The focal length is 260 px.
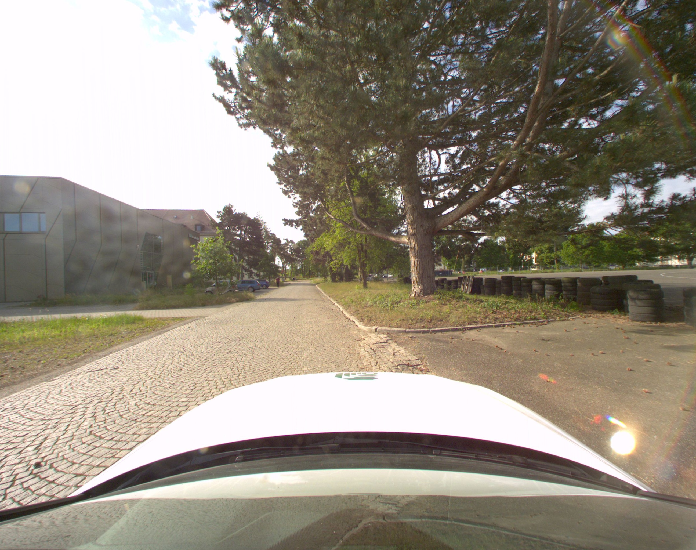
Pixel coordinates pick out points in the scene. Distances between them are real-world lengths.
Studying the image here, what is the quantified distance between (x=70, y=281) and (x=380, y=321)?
2843cm

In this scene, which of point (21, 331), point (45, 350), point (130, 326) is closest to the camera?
point (45, 350)

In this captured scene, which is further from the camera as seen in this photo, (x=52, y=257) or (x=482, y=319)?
(x=52, y=257)

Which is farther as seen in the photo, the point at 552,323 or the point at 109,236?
the point at 109,236

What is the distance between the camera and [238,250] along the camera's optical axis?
201 ft

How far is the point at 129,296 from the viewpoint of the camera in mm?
18524

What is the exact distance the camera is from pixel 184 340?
6.63 meters

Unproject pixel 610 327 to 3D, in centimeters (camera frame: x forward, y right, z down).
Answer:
(611, 603, 125)

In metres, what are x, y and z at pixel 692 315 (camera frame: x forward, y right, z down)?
(5.71, 7.44, 0.92)

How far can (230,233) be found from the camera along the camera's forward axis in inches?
2110

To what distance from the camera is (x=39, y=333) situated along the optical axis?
27.4 feet

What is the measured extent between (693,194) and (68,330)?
20330 mm

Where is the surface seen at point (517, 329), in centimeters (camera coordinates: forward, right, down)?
(638, 403, 135)

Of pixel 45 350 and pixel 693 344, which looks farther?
pixel 45 350

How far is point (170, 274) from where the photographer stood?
37.5m

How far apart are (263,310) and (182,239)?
125 feet

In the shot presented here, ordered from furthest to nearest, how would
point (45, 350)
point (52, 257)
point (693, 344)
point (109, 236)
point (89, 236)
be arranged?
point (109, 236)
point (89, 236)
point (52, 257)
point (45, 350)
point (693, 344)

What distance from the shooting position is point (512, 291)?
1337 centimetres

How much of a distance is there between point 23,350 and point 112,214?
27.7 meters

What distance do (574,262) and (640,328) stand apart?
311 feet

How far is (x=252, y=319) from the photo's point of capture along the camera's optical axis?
9976 millimetres

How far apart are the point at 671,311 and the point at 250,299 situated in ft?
68.7

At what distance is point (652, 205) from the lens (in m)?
8.68
